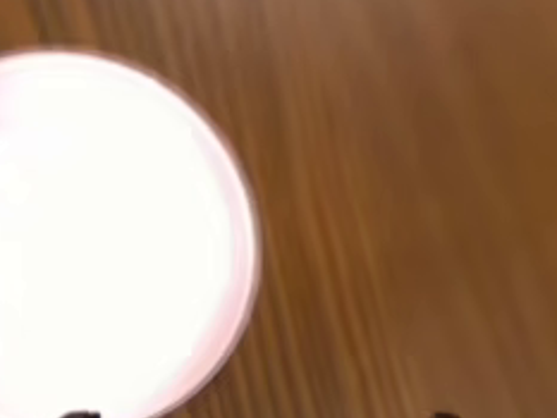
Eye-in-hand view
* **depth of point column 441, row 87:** 0.271 m
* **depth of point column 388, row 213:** 0.278 m
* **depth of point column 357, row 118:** 0.272 m
